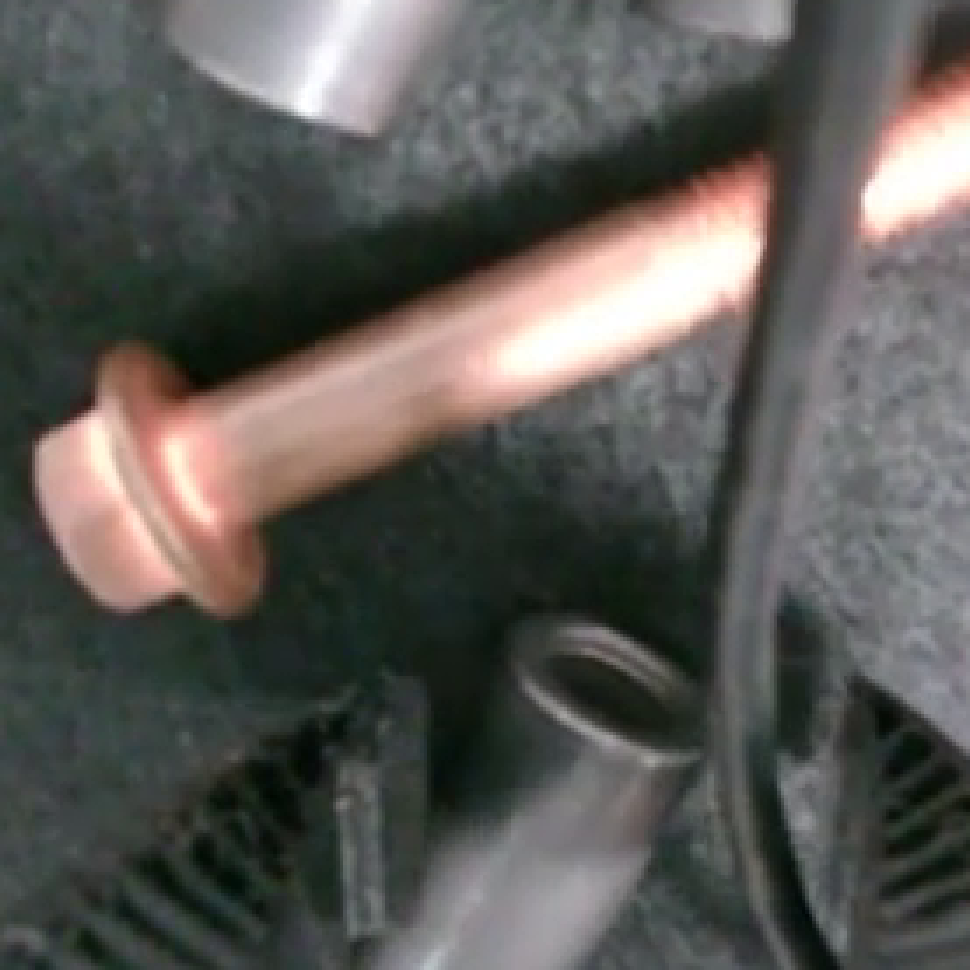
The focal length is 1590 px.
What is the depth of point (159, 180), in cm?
13.4
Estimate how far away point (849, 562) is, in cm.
13.8
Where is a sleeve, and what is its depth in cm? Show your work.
Pixel: (523, 891)
Edge pixels: (449, 820), (628, 902)
Span in the image = sqrt((628 - 449)^2 + (902 - 820)^2) = 197 px
Actual span: about 1.6 cm
Depth = focal length * actual span / span in the image = 1590 * 1.6 / 197 = 12.9 cm
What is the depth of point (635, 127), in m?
0.127
